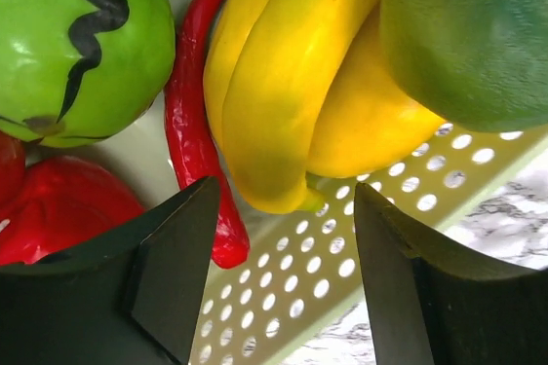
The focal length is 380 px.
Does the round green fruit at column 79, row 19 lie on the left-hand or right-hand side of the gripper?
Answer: Left.
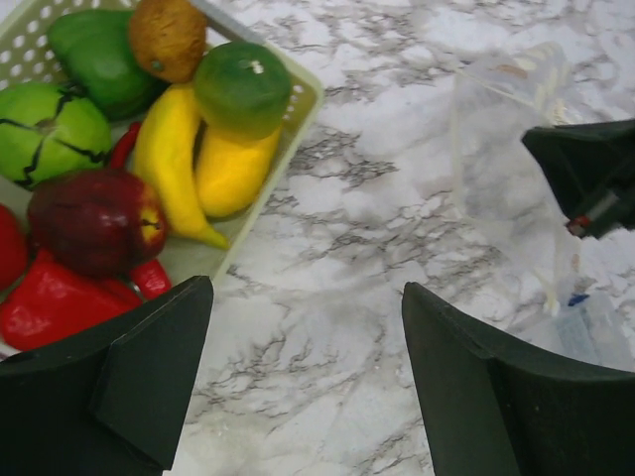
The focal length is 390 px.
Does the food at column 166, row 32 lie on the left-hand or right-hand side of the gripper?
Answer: Left.
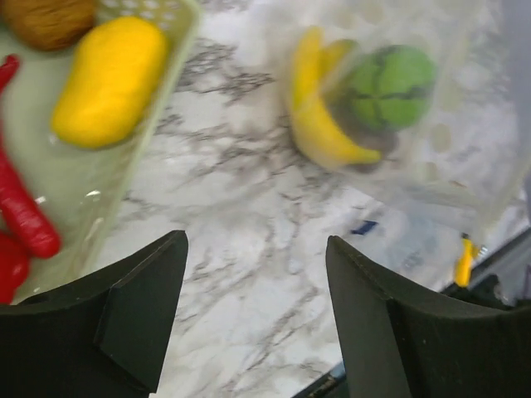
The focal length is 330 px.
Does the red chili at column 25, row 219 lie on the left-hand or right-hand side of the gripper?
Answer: Left.
